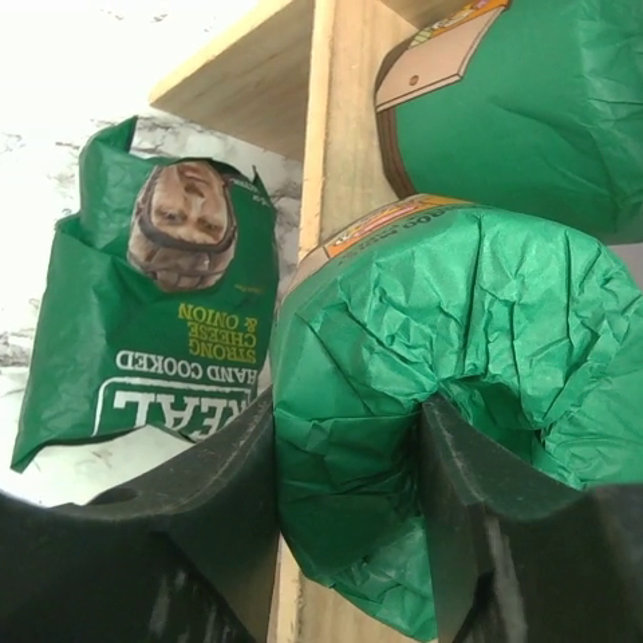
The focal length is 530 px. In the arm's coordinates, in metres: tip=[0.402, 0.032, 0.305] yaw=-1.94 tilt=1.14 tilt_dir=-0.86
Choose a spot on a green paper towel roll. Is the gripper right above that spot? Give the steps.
Green paper towel roll: at (505, 335)
Spot straight below the gripper: (87, 376)
Offset right in the image ≈ 0.013 m
Offset up in the image ≈ 0.015 m
Image right, in the arm's axes = (cos(yaw), sin(yaw)) = (cos(-1.94), sin(-1.94)) = (-0.361, -0.933)
Image up, in the arm's axes = (-sin(yaw), cos(yaw)) = (0.933, -0.361)
Move = offset right × image right + offset up × image up = 0.013 × (-0.361, -0.933) + 0.015 × (0.933, -0.361) = (0.009, -0.018) m
New position = tip + move = (0.402, 0.032) + (0.009, -0.018) = (0.411, 0.014) m
Length of the move = √(0.009² + (-0.018)²) = 0.02012 m
Lined up (within 0.02 m)? 0.02012 ≥ 0.02, so no
